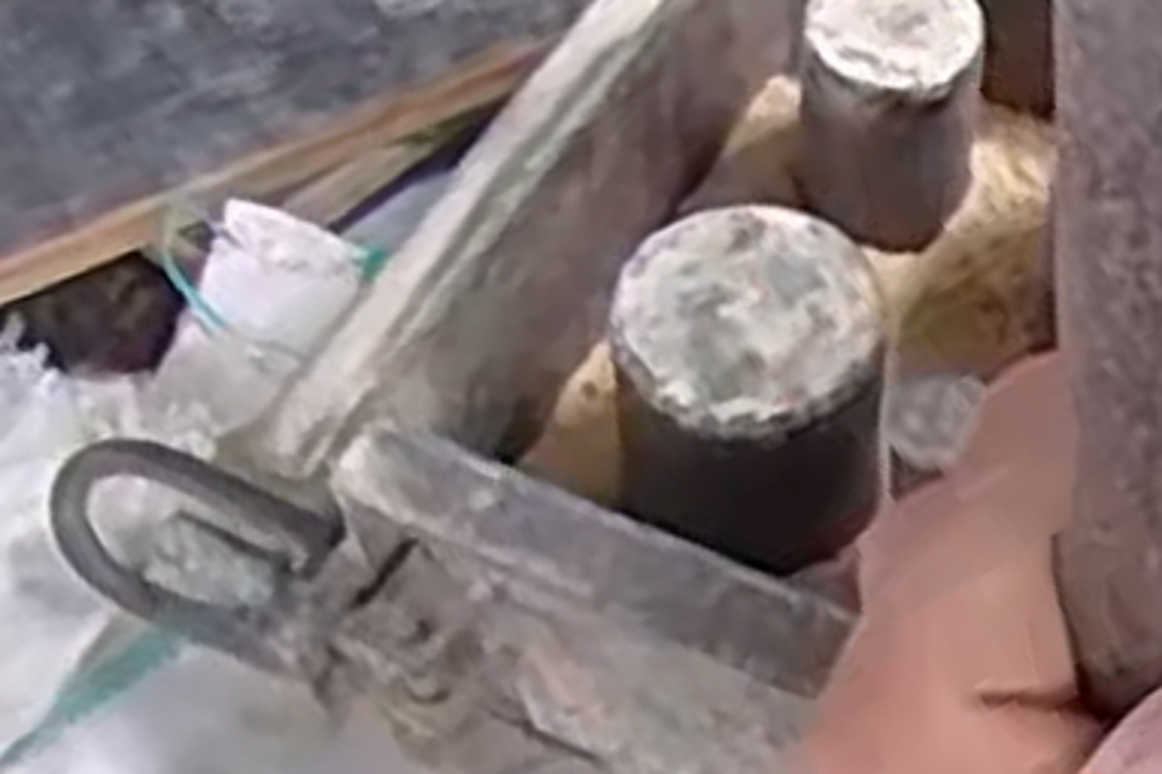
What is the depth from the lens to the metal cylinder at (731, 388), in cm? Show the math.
Edges: (765, 204), (767, 573)
Actual span across the view ≈ 8.1 cm
Span in pixels = √((767 - 765)² + (573 - 204)²) = 369 px
Focal length ≈ 2220 px
Distance = focal length · actual span / span in pixels = 2220 · 8.1 / 369 = 48.7 cm
